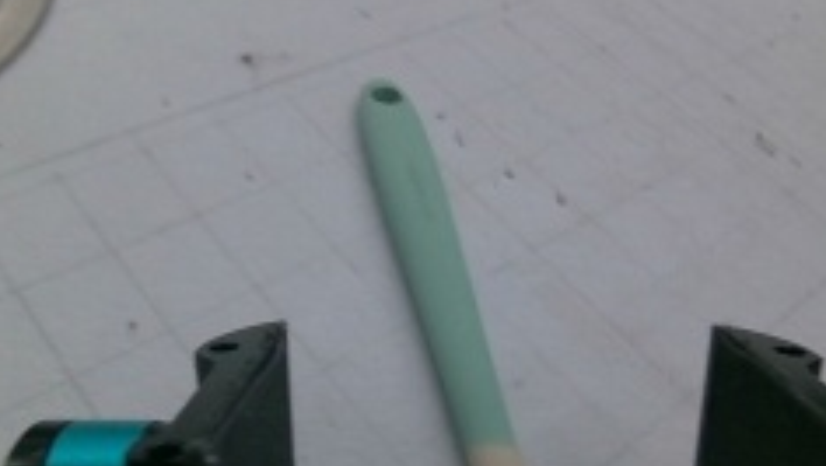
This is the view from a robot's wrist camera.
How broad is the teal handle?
About 1.4 cm.

